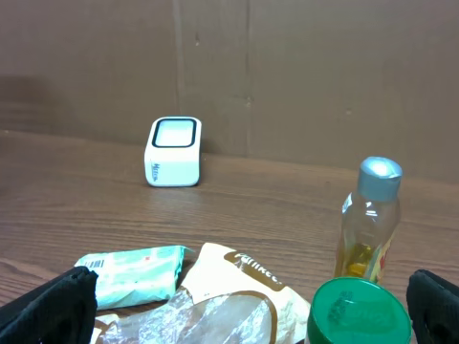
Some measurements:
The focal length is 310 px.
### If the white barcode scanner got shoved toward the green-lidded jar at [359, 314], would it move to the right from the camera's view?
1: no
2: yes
2

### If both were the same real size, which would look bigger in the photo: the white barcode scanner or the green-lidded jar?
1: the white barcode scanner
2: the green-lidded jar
2

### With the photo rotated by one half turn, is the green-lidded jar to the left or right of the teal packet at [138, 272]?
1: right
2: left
2

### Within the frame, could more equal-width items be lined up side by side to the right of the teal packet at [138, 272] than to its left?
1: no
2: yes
2

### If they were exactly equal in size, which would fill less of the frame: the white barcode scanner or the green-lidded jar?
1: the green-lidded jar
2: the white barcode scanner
2

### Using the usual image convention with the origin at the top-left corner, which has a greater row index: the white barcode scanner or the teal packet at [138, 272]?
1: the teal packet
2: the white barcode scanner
1

